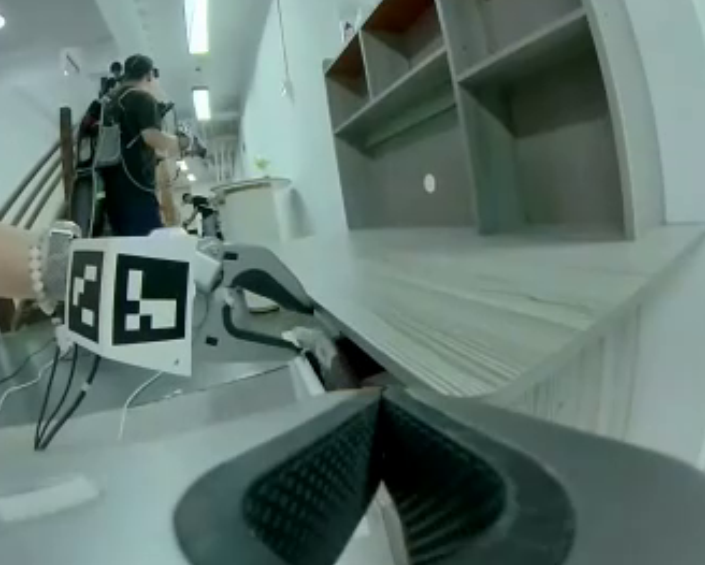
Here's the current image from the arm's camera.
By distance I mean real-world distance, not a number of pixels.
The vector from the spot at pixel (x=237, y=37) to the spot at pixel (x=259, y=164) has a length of 1677 mm.
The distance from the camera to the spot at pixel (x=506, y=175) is 536 mm.
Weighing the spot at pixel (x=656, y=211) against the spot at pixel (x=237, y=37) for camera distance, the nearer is the spot at pixel (x=656, y=211).
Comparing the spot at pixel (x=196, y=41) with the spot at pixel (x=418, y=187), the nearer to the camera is the spot at pixel (x=418, y=187).
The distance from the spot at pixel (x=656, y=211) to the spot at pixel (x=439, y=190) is 536 mm.
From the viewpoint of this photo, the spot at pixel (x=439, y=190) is 797 mm away.
